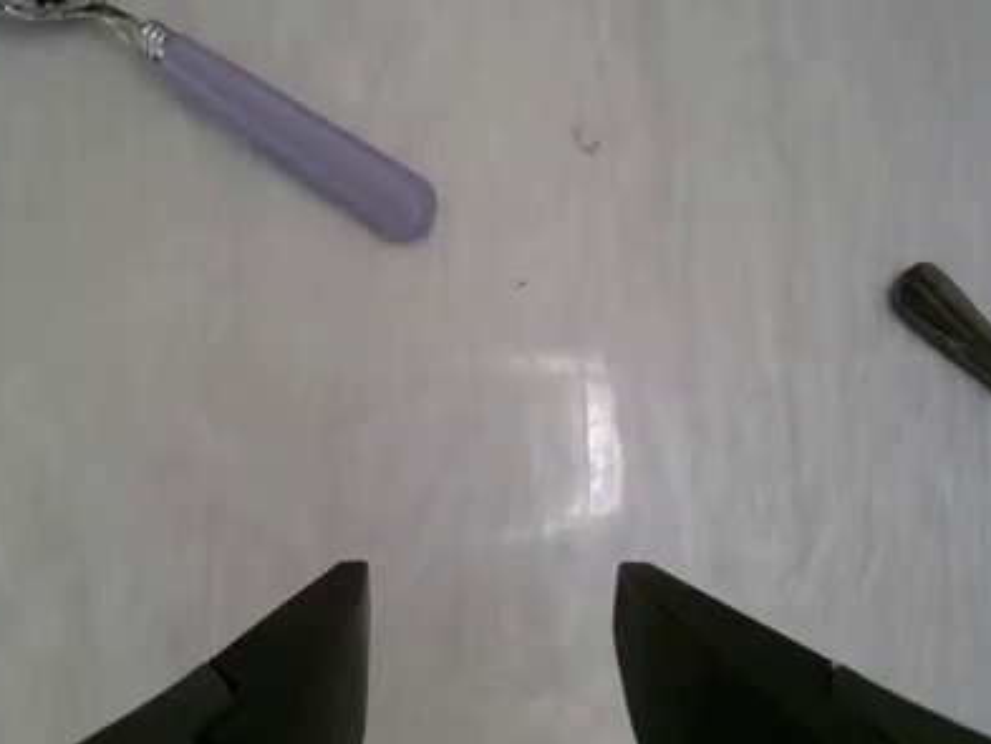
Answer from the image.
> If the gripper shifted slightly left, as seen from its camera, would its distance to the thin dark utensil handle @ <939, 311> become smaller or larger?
larger
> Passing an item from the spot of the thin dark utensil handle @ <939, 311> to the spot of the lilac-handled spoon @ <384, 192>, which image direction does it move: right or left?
left
